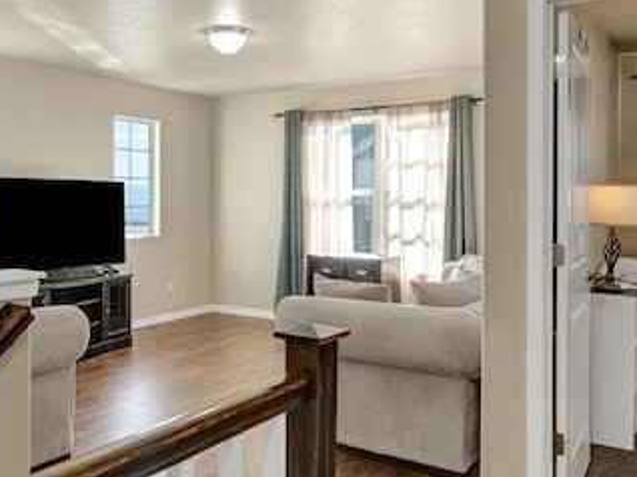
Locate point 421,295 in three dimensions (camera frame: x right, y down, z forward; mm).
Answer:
(567, 301, 3788)

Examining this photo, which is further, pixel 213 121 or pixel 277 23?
pixel 213 121

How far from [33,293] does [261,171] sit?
5.22 meters

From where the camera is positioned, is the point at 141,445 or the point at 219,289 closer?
the point at 141,445

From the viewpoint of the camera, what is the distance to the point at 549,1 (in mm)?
2489

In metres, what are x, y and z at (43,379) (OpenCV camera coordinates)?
(-1.40, 0.70, 3.46)

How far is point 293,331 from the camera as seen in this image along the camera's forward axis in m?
1.57

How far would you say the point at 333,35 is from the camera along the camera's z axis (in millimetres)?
4634

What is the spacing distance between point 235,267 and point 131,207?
1.42 metres

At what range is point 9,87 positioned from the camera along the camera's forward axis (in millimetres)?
5455

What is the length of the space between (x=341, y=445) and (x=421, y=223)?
10.3ft

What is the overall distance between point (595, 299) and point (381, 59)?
2.80 m

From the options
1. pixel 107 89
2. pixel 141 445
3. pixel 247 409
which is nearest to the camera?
pixel 141 445

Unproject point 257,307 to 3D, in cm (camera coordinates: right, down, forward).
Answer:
(-68, 73, 753)

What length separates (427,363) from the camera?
3288mm

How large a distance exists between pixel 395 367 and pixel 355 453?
0.57 m

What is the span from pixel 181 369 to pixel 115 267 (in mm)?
1561

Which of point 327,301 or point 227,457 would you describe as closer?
point 227,457

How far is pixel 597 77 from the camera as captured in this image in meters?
4.71

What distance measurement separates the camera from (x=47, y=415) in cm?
350

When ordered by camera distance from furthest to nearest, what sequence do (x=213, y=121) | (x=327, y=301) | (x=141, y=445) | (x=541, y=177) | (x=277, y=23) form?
(x=213, y=121) > (x=277, y=23) > (x=327, y=301) > (x=541, y=177) > (x=141, y=445)

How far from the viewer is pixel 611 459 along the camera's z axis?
3542 mm

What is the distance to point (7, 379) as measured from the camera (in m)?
2.28
